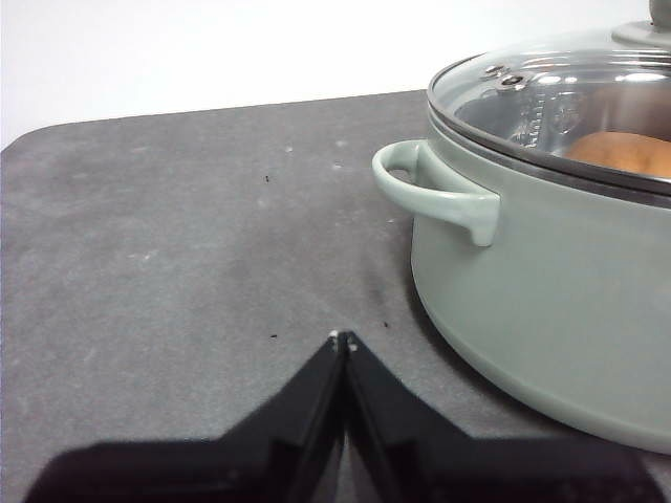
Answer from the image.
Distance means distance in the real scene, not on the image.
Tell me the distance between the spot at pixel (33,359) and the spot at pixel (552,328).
0.299 m
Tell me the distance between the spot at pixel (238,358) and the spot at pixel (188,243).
0.150 m
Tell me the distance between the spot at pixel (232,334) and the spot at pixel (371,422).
0.239 m
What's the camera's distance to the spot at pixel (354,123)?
0.644 m
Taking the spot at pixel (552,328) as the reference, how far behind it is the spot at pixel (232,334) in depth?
0.107 m
